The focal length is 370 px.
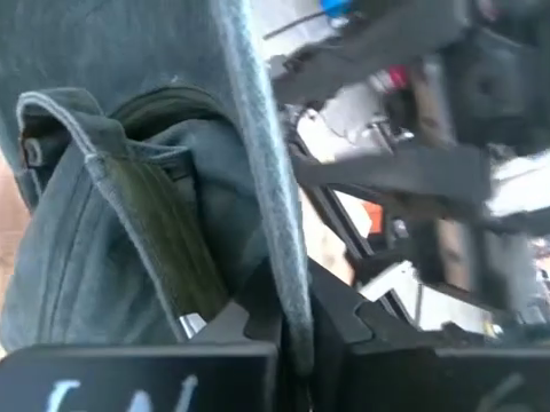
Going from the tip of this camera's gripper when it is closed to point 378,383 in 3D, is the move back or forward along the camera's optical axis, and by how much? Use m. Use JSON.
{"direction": "back", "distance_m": 0.060}

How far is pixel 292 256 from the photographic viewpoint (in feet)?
0.240

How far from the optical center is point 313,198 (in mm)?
694

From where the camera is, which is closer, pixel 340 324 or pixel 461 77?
pixel 340 324

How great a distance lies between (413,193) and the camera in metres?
0.157

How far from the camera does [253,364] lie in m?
0.035

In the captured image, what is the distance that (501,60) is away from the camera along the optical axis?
144mm

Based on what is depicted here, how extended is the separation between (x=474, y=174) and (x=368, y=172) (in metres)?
0.039

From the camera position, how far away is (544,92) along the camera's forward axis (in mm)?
142

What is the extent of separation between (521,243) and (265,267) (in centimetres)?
12.3

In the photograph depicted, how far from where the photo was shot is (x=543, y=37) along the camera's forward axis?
0.138 m

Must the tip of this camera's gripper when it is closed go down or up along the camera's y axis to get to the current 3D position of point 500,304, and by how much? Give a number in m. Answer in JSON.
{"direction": "down", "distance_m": 0.021}

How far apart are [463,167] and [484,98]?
0.031 meters

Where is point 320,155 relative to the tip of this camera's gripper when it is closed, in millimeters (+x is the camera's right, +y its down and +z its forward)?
(88, -125, 662)

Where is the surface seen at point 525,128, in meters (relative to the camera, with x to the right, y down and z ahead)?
(0.097, -0.030, 0.148)

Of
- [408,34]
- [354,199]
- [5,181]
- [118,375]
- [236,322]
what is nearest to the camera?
[118,375]

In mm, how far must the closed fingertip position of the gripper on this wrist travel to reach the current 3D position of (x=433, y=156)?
78

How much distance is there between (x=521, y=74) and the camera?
14.3 cm

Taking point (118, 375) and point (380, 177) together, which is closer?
point (118, 375)

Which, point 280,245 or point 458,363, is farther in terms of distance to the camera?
point 280,245

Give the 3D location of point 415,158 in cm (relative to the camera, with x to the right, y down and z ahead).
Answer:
(5.4, -1.8, 14.6)

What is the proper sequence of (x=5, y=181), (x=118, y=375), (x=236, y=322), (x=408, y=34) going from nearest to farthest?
1. (x=118, y=375)
2. (x=236, y=322)
3. (x=408, y=34)
4. (x=5, y=181)

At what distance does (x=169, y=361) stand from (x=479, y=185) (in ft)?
0.469

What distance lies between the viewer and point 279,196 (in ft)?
0.238

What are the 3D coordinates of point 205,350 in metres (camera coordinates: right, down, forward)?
(-0.007, 0.014, 0.035)

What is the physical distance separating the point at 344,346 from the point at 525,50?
139mm

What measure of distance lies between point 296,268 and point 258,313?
0.037ft
